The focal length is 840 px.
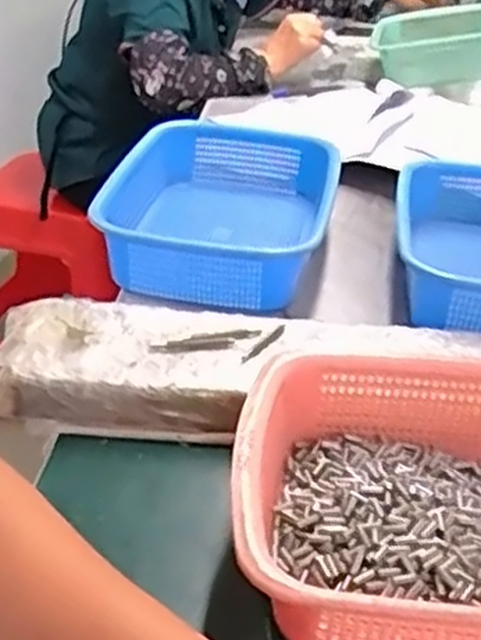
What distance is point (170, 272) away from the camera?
71.6cm

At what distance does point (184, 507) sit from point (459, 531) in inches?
6.58

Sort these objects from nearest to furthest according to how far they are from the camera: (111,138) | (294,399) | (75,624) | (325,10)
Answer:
(75,624), (294,399), (111,138), (325,10)

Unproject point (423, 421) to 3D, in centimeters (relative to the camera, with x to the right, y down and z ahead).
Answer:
(12.3, 6.8, 57.1)

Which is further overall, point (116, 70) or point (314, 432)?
point (116, 70)

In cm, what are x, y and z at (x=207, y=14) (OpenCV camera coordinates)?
(-5.2, -48.8, 132.7)

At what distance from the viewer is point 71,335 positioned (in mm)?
606

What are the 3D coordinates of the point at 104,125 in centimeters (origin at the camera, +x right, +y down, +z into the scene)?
(-22.7, -32.6, 139.1)

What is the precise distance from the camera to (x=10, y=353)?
1.933 ft

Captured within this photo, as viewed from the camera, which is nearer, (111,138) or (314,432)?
(314,432)

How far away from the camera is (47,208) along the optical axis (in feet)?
4.881

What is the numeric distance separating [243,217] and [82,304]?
0.293 metres

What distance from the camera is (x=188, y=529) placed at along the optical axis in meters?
0.520

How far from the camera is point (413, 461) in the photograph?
55.5 cm

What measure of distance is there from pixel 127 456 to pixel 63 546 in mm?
201

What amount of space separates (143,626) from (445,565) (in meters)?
0.195

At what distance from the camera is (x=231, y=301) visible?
2.342 ft

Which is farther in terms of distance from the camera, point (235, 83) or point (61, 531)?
point (235, 83)

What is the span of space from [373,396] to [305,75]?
98.8cm

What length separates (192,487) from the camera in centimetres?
54.7

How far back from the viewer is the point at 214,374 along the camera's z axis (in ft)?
1.923

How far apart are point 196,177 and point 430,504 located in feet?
1.699

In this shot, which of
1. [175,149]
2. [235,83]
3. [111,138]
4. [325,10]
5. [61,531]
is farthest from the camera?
[325,10]
